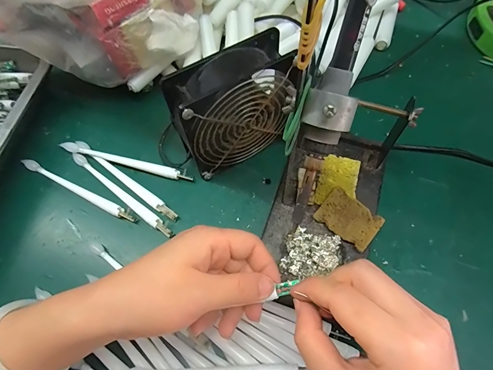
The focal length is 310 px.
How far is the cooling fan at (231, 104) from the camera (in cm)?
30.0
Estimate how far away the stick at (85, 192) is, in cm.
33.3
